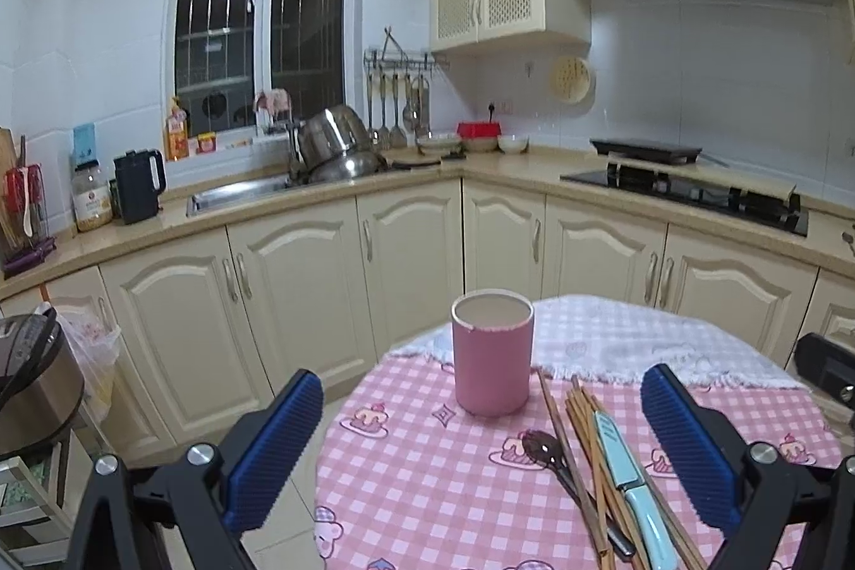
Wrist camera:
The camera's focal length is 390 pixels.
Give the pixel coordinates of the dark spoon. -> <543, 453>
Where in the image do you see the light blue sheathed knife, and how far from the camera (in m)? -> <632, 496>, 0.257 m
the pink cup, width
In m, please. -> 0.077 m
